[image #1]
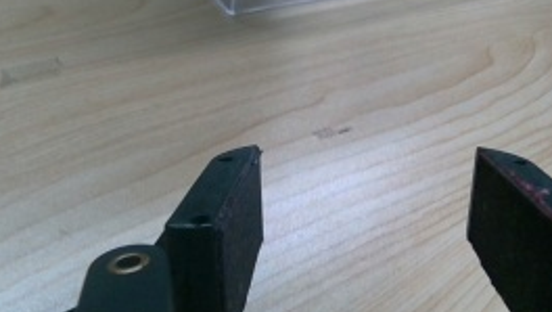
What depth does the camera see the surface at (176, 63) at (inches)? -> Its depth is about 8.4 inches.
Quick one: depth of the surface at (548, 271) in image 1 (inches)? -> 2.7 inches.
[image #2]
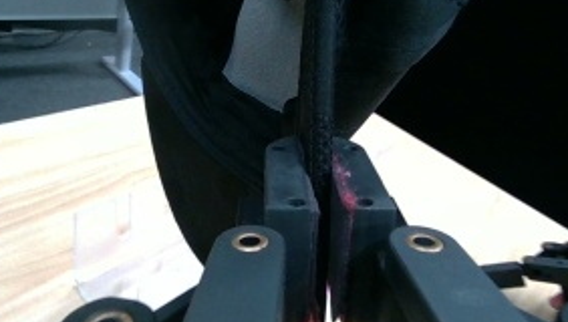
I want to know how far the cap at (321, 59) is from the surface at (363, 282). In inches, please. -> About 1.7 inches, straight-line.
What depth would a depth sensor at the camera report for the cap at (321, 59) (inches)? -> 3.5 inches, roughly.
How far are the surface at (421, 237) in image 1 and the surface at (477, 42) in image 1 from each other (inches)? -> Looks like 6.4 inches.
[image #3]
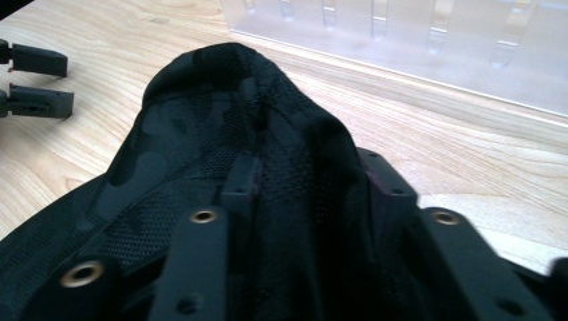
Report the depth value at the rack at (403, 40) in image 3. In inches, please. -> Somewhere near 7.8 inches.
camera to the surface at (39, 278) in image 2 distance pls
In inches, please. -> It's 11.3 inches away.
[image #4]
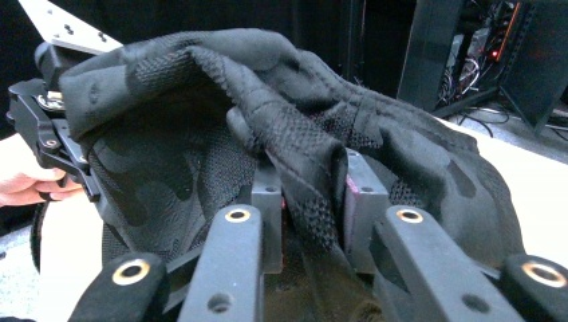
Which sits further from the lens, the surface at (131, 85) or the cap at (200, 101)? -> The cap at (200, 101) is deeper.
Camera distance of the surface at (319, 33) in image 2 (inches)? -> Roughly 3.4 inches from the viewpoint.
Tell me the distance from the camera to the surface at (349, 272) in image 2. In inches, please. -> Approximately 3.2 inches.
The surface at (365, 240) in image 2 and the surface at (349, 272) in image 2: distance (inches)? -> It comes to 0.3 inches.
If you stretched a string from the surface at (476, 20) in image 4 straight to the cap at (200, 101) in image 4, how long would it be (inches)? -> My estimate is 69.4 inches.
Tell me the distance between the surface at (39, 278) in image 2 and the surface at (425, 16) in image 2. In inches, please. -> approx 11.6 inches
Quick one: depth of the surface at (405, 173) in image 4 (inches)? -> Close to 5.2 inches.
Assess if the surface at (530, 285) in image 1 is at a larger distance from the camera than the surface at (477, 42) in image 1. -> No.
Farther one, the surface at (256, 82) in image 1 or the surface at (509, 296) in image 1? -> That would be the surface at (256, 82) in image 1.
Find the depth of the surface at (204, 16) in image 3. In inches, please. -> Looks like 12.4 inches.
